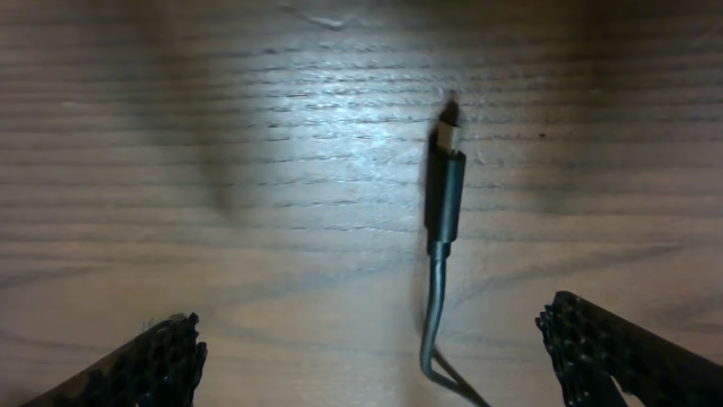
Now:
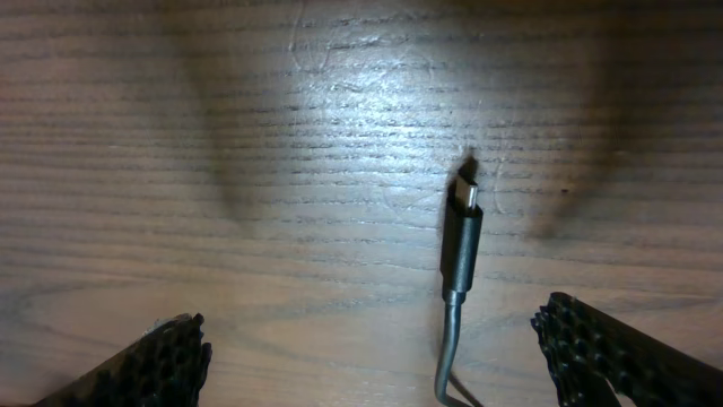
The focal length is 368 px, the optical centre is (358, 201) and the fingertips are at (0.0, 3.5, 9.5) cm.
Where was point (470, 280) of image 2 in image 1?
[455, 229]
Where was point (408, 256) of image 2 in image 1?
[390, 217]
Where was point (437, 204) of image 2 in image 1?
[419, 155]
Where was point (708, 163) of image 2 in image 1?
[675, 99]
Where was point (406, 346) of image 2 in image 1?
[388, 321]
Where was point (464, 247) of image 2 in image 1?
[449, 192]
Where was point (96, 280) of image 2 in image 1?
[53, 269]
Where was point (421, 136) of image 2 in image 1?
[401, 79]
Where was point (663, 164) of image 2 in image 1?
[634, 102]
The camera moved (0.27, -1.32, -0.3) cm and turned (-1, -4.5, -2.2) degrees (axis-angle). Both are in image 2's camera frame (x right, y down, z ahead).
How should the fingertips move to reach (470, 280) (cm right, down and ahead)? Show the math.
In image 1: (455, 229)
Lens distortion: small
With the camera's turn undone = (455, 229) rotated by (1, 4.5, 2.2) degrees = (485, 227)
Shift in y = 227 − 280 = -53 px
Pixels from centre = 227 − 201 = 26 px
Depth = (focal length × move down − pixels from centre × move ahead) / shift = (368 × (-1.32) − 26 × (-0.3)) / (-53) = (-485.76 − (-7.8)) / (-53) = -477.96 / (-53) = 9.0 cm
Right of the camera = (x − centre x) × depth / focal length = (470 − 358) × 9.0 / 368 = 2.7 cm
Down from the camera = (y − centre y) × depth / focal length = (280 − 201) × 9.0 / 368 = 1.9 cm
Offset = (right, down, depth) − fingertips = (2.7, 1.9, 9.0) − (0.0, 3.5, 9.5) = (2.7, -1.6, -0.5) cm
Is that point where the fingertips would close? maybe
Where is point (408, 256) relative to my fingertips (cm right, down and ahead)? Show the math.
In image 1: (390, 217)
Lens distortion: small
With the camera's turn undone = (390, 217) rotated by (1, 4.5, 2.2) degrees = (419, 212)
Shift in y = 212 − 256 = -44 px
Pixels from centre = 212 − 201 = 11 px
Depth = (focal length × move down − pixels from centre × move ahead) / shift = (368 × (-1.32) − 11 × (-0.3)) / (-44) = (-485.76 − (-3.3)) / (-44) = -482.46 / (-44) = 11.0 cm
Right of the camera = (x − centre x) × depth / focal length = (408 − 358) × 11.0 / 368 = 1.5 cm
Down from the camera = (y − centre y) × depth / focal length = (256 − 201) × 11.0 / 368 = 1.6 cm
Offset = (right, down, depth) − fingertips = (1.5, 1.6, 11.0) − (0.0, 3.5, 9.5) = (1.5, -1.9, 1.5) cm
Is that point where the fingertips would close? no
